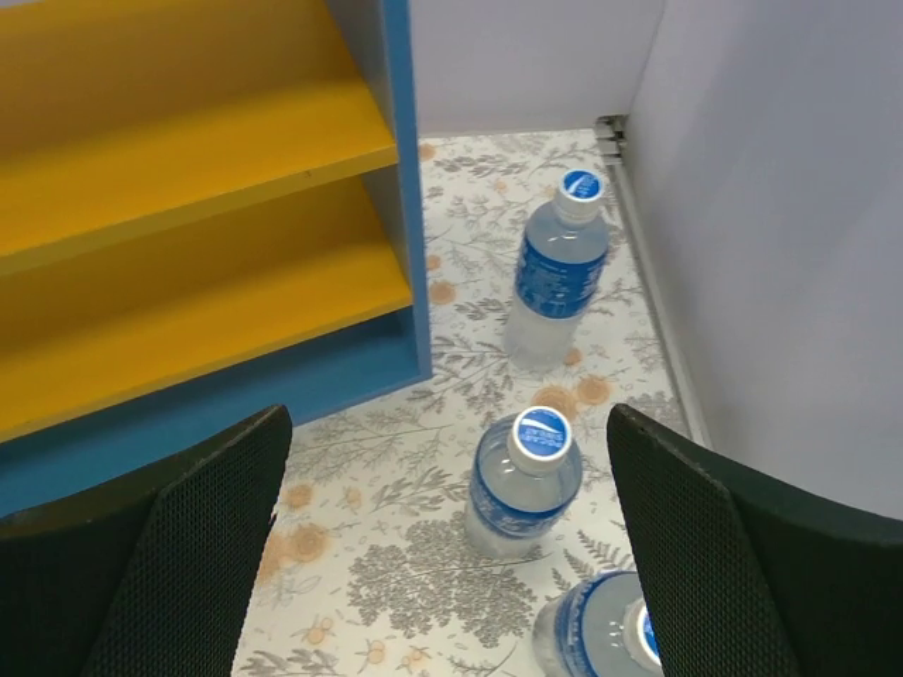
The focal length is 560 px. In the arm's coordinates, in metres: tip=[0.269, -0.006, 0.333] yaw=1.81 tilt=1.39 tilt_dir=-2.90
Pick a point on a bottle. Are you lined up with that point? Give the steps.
Bottle: pixel (528, 464)
Spot straight below the gripper: (453, 576)
Offset right in the picture ≈ 0.038 m
Offset up in the picture ≈ 0.026 m
Picture right, in the arm's axes = (cos(yaw), sin(yaw)) = (cos(1.81), sin(1.81)) = (-0.237, 0.972)
Picture up, in the arm's axes = (-sin(yaw), cos(yaw)) = (-0.972, -0.237)
Move = offset right · picture right + offset up · picture up = 0.038 · (-0.237, 0.972) + 0.026 · (-0.972, -0.237) = (-0.034, 0.031) m
New position = tip + move = (0.269, -0.006) + (-0.034, 0.031) = (0.235, 0.025) m
Length of the move = √((-0.034)² + 0.031²) = 0.046 m
Lined up (within 0.02 m)? 0.046 ≥ 0.02, so no
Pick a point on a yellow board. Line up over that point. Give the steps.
Yellow board: pixel (110, 325)
Spot straight below the gripper: (453, 576)
Offset right in the picture ≈ -0.231 m
Offset up in the picture ≈ 0.139 m
Picture right, in the arm's axes = (cos(yaw), sin(yaw)) = (cos(1.81), sin(1.81)) = (-0.237, 0.972)
Picture up, in the arm's axes = (-sin(yaw), cos(yaw)) = (-0.972, -0.237)
Move = offset right · picture right + offset up · picture up = -0.231 · (-0.237, 0.972) + 0.139 · (-0.972, -0.237) = (-0.080, -0.257) m
New position = tip + move = (0.269, -0.006) + (-0.080, -0.257) = (0.189, -0.263) m
Length of the move = √((-0.080)² + (-0.257)²) = 0.269 m
Already lined up (within 0.02 m)? 0.269 ≥ 0.02, so no
